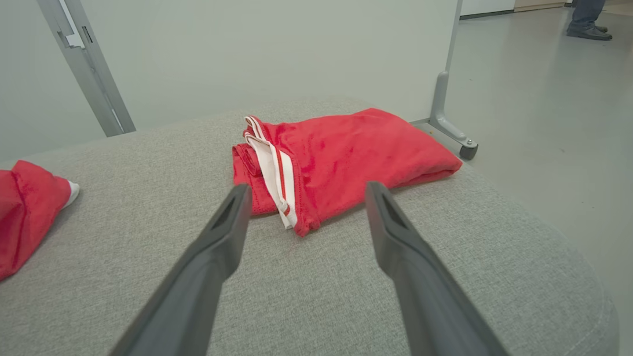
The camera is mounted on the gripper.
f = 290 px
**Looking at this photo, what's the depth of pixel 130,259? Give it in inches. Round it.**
Roughly 9 inches

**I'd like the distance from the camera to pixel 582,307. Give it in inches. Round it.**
Roughly 8 inches

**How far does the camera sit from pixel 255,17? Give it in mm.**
Roughly 682 millimeters

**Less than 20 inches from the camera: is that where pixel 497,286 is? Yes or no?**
Yes

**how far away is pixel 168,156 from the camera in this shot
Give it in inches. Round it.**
Roughly 14 inches

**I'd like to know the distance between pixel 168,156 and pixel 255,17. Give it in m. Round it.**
Roughly 0.50 meters

